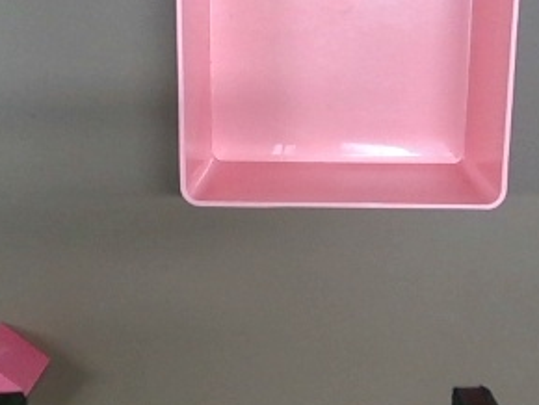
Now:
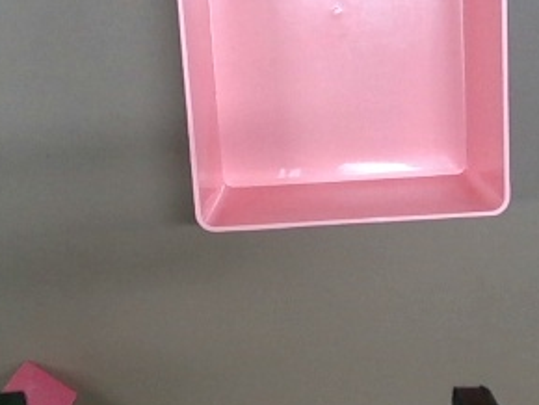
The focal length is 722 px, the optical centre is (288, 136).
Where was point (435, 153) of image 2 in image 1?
[433, 140]
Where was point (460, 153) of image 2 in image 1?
[458, 141]
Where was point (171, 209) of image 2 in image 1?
[157, 178]
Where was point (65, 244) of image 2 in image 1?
[46, 207]
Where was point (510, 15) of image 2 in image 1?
[521, 3]
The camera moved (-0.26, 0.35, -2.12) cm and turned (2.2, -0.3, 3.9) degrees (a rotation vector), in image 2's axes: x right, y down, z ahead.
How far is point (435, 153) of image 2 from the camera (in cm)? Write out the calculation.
In image 1: (433, 140)
Lens distortion: small
Corrected for the turn = (433, 140) rotated by (-2.2, 0.3, -3.9) degrees = (438, 158)
Disparity in y = 158 - 153 = 5 px, too small to triangulate
Depth by eye ≈ 64.0 cm
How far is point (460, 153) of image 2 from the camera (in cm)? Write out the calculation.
In image 1: (458, 141)
Lens distortion: small
Corrected for the turn = (458, 141) rotated by (-2.2, 0.3, -3.9) degrees = (463, 157)
Disparity in y = 157 - 153 = 4 px, too small to triangulate
Depth by eye ≈ 63.9 cm
